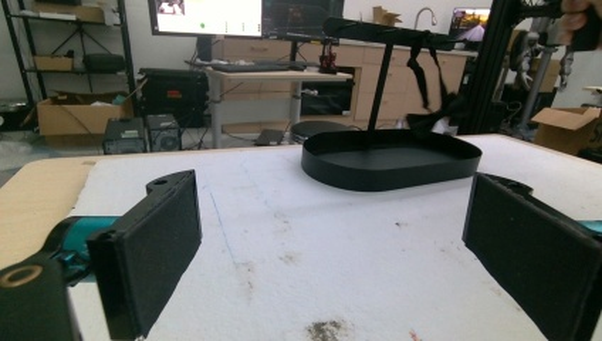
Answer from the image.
| distant one of pixel x=51, y=210, pixel x=294, y=249 | Pixel x=51, y=210 |
| pixel x=315, y=138 ↔ pixel x=64, y=125 distance | 237.4 cm |
| the tray at x=389, y=159 depth value | 49.7 cm |
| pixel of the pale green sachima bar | Can't see any pale green sachima bar |
